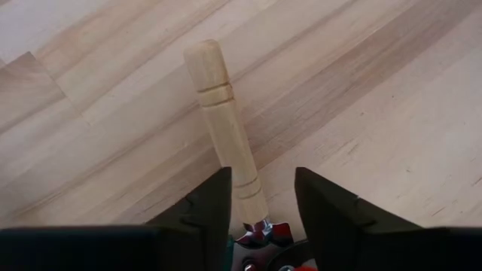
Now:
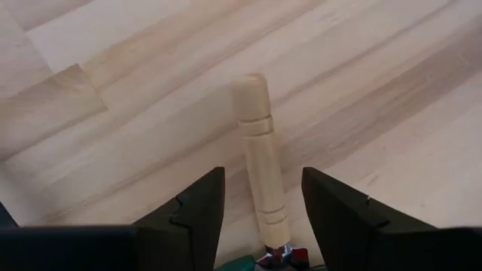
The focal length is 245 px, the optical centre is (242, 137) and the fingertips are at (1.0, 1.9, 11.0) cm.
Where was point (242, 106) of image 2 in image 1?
[199, 76]
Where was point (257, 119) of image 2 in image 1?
[213, 87]
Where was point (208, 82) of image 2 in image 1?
[169, 59]
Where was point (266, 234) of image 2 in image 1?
[241, 210]
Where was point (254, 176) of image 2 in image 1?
[219, 147]
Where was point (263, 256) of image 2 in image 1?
[244, 235]
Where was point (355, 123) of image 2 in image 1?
[327, 90]
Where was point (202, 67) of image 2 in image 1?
[162, 43]
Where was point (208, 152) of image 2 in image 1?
[175, 131]
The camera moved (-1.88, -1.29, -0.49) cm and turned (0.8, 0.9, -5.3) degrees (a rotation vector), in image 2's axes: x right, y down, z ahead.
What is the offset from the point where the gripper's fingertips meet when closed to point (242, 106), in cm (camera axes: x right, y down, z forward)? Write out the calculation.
Match in image 1: (199, 76)
Lens distortion: small
Corrected for the turn = (199, 76) rotated by (-0.8, -0.9, 5.3) degrees = (201, 76)
Shift in x = 201 - 242 = -41 px
Pixels from centre = 201 - 242 = -41 px
Depth = (focal length * move right - pixels from centre * move ahead) / shift = (245 * (-1.88) - (-41) * (-0.49)) / (-41) = (-460.6 - 20.09) / (-41) = -480.69 / (-41) = 11.7 cm
Right of the camera = (x - centre x) * depth / focal length = (242 - 242) * 11.7 / 245 = 0.0 cm
Down from the camera = (y - centre y) * depth / focal length = (106 - 137) * 11.7 / 245 = -1.5 cm
Offset = (right, down, depth) - fingertips = (0.0, -1.5, 11.7) - (1.0, 1.9, 11.0) = (-1.0, -3.4, 0.7) cm
Would closing now pinch that exact spot? no
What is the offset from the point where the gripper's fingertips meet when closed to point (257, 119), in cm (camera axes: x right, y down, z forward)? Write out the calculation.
Match in image 1: (213, 87)
Lens distortion: small
Corrected for the turn = (213, 87) rotated by (-0.8, -0.9, 5.3) degrees = (214, 88)
Shift in x = 214 - 257 = -43 px
Pixels from centre = 214 - 242 = -28 px
Depth = (focal length * move right - pixels from centre * move ahead) / shift = (245 * (-1.88) - (-28) * (-0.49)) / (-43) = (-460.6 - 13.72) / (-43) = -474.32 / (-43) = 11.0 cm
Right of the camera = (x - centre x) * depth / focal length = (257 - 242) * 11.0 / 245 = 0.7 cm
Down from the camera = (y - centre y) * depth / focal length = (119 - 137) * 11.0 / 245 = -0.8 cm
Offset = (right, down, depth) - fingertips = (0.7, -0.8, 11.0) - (1.0, 1.9, 11.0) = (-0.3, -2.7, 0.0) cm
Would closing now pinch that exact spot? no
